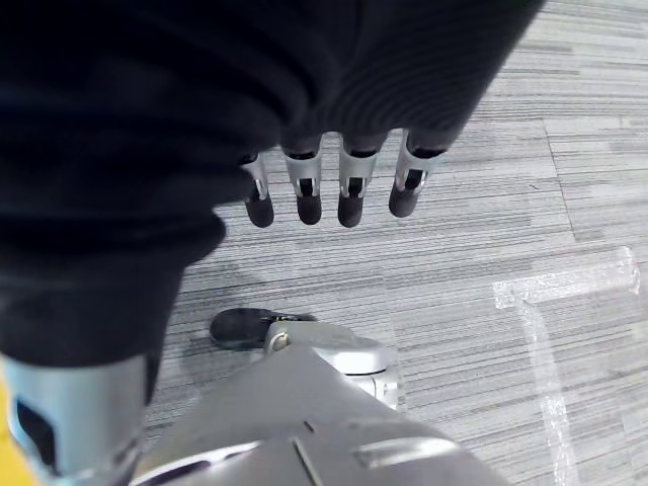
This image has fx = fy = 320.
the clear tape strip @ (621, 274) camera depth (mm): 727
